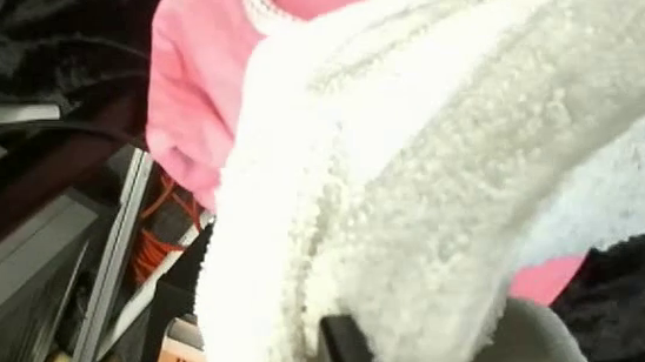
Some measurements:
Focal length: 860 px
If you measured from the camera, how much farther would point [137, 208] be than point [73, 122] (inches)? -> 43.3 in.
What's the depth of point [307, 281] in this frame (inches)? -> 6.6 in.
If I'm looking through this camera, how far away is point [301, 151] (inches)? -> 6.6 in.
